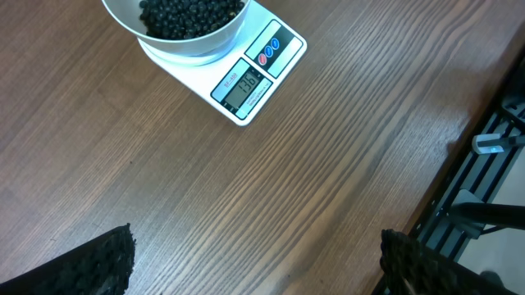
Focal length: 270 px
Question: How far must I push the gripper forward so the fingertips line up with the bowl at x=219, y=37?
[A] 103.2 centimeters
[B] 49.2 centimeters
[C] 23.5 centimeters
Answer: [C] 23.5 centimeters

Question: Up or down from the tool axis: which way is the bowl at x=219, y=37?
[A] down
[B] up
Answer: [B] up

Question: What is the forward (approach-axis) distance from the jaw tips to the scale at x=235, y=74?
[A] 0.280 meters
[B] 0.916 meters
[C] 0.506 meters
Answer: [A] 0.280 meters

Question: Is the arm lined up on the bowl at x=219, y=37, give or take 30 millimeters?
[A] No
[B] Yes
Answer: [A] No

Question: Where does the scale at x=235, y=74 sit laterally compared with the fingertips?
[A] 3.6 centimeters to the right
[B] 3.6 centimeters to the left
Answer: [B] 3.6 centimeters to the left

